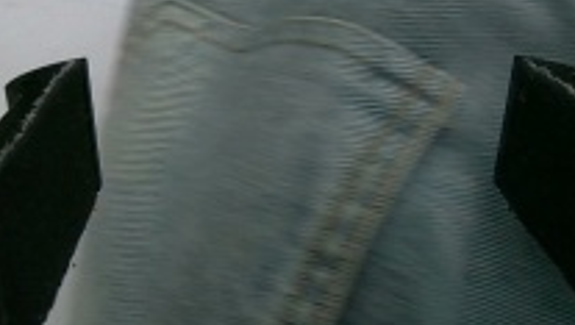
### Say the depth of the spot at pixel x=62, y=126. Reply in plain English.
Looks like 94 mm.

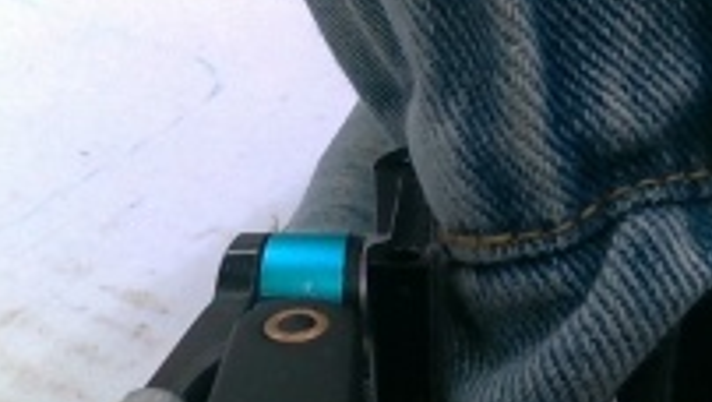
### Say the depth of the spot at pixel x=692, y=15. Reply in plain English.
Looks like 75 mm.

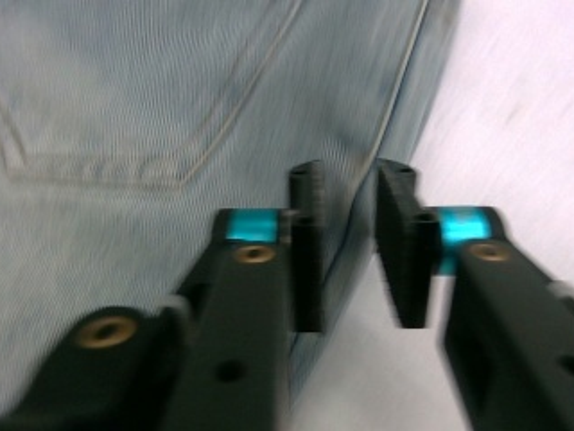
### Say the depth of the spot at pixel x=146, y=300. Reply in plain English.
Looks like 130 mm.

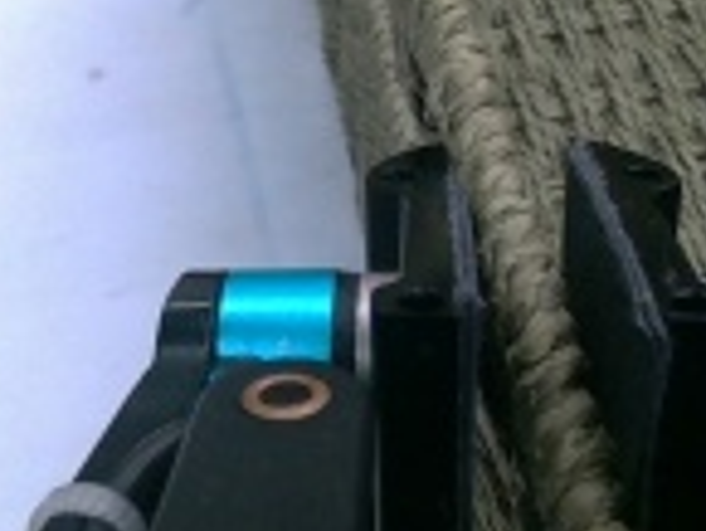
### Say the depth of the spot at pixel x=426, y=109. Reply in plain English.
Looks like 144 mm.

